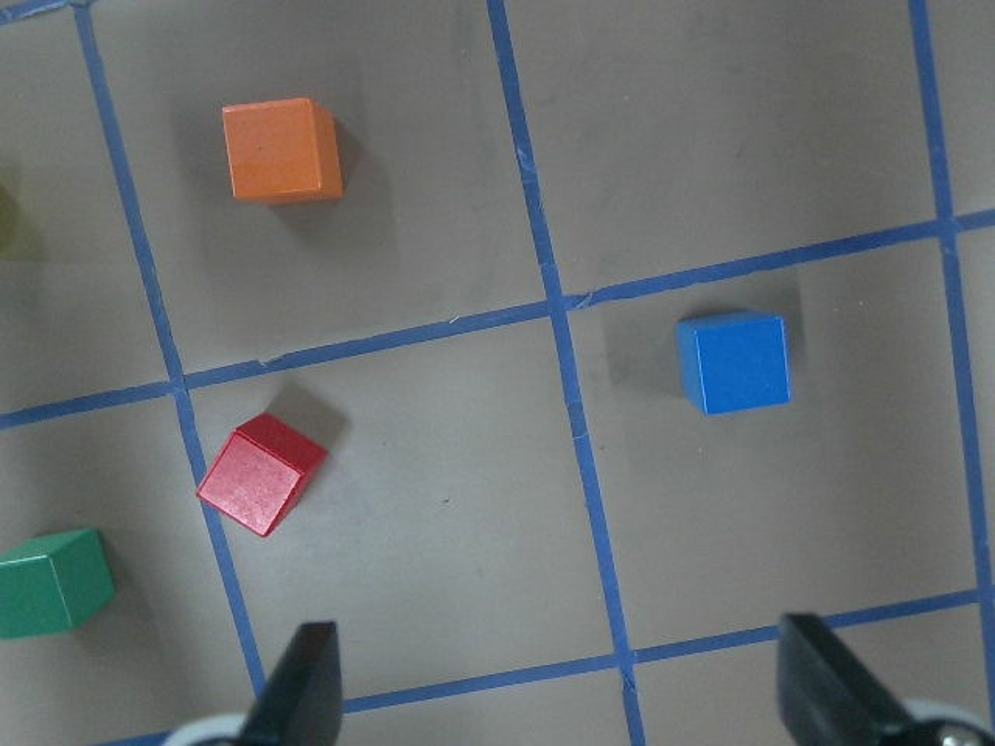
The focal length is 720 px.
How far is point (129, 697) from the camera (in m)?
0.50
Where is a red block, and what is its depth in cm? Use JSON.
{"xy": [268, 462], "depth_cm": 41.6}
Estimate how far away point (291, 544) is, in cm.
47.5
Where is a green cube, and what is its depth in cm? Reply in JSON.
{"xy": [56, 582], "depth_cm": 43.2}
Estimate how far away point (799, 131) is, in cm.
42.3
